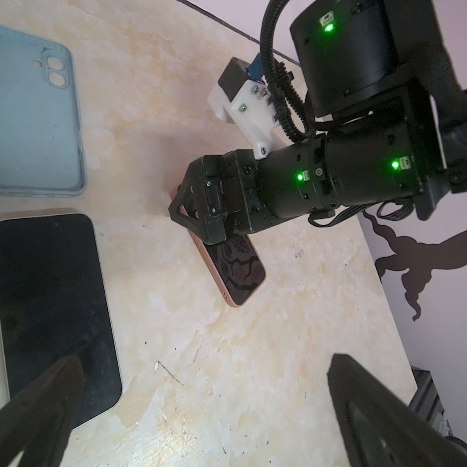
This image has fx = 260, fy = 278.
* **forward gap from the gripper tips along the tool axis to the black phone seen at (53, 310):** 8.5 cm.
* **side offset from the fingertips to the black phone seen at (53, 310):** Left: 11.0 cm.
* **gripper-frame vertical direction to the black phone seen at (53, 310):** Down.
